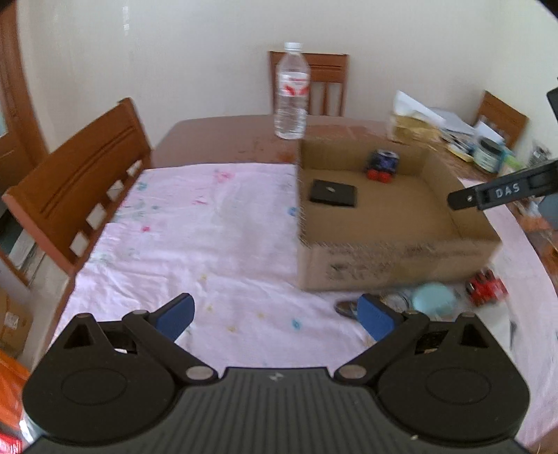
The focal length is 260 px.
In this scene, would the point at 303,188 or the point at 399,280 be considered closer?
the point at 399,280

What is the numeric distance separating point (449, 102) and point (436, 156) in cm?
125.3

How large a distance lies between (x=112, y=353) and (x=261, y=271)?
0.781 ft

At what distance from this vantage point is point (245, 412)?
45 millimetres

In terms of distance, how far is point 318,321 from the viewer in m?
0.252

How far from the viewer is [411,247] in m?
0.223

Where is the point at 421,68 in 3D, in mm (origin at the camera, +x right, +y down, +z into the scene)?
(782, -894, 1021)

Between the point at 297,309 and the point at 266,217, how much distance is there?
0.146 metres

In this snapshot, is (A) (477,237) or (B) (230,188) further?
(B) (230,188)

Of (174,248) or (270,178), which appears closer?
(174,248)

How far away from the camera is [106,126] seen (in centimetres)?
43.8

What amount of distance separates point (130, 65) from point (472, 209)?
1541 millimetres

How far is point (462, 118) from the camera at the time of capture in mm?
1188

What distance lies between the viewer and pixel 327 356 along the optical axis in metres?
0.225

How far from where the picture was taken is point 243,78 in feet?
3.669

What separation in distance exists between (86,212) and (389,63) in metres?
1.413

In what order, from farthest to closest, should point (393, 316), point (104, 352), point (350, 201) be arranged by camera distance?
point (350, 201) → point (393, 316) → point (104, 352)

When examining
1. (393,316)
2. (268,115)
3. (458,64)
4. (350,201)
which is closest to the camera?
(393,316)

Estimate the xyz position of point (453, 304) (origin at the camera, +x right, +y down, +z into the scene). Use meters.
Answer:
(0.200, 0.079, 0.234)

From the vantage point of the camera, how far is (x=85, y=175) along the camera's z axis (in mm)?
400

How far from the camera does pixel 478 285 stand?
24.1 cm

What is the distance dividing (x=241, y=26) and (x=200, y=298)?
124.3 centimetres

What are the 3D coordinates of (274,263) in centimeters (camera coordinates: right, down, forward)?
(-0.1, 3.4, 30.3)
